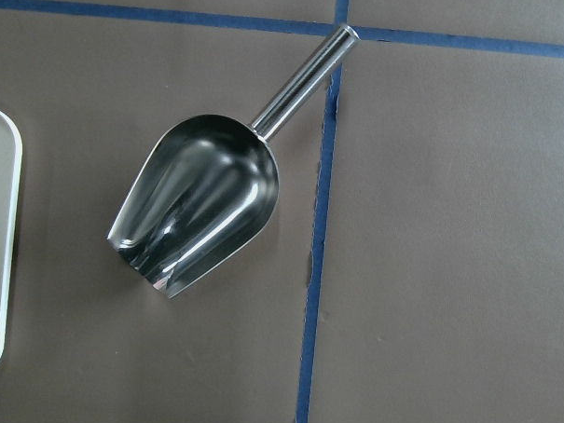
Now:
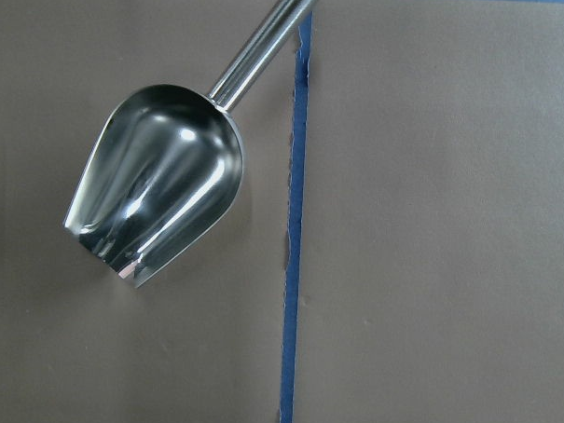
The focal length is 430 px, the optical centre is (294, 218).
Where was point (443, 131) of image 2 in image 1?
[457, 167]
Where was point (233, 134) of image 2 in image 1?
[270, 161]
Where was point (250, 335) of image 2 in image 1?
[271, 347]
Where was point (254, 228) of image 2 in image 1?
[281, 247]
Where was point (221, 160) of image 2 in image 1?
[256, 184]
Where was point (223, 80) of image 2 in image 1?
[265, 113]
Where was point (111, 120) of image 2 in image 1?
[160, 143]
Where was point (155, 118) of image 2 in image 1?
[199, 144]
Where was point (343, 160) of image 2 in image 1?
[365, 189]
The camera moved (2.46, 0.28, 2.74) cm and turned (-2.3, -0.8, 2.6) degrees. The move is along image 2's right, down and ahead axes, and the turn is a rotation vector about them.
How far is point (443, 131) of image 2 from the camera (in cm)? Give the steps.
In image 1: (457, 167)
Lens distortion: small
With the camera's turn undone = (457, 167) rotated by (2.3, 0.8, -2.6) degrees = (462, 141)
Disparity in x = 462 − 443 = 19 px
Pixels from centre = 462 − 294 = 168 px
Depth = (focal length × move right − pixels from centre × move ahead) ÷ disparity = (430 × 2.46 − 168 × 2.74) ÷ 19 = (1057.8 − 460.32) ÷ 19 = 597.48 ÷ 19 = 31.4 cm
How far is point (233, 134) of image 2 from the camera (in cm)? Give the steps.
In image 1: (270, 161)
Lens distortion: small
With the camera's turn undone = (270, 161) rotated by (2.3, 0.8, -2.6) degrees = (273, 144)
Disparity in x = 273 − 233 = 40 px
Pixels from centre = 273 − 294 = -21 px
Depth = (focal length × move right − pixels from centre × move ahead) ÷ disparity = (430 × 2.46 − (-21) × 2.74) ÷ 40 = (1057.8 − (-57.54)) ÷ 40 = 1115.34 ÷ 40 = 27.9 cm
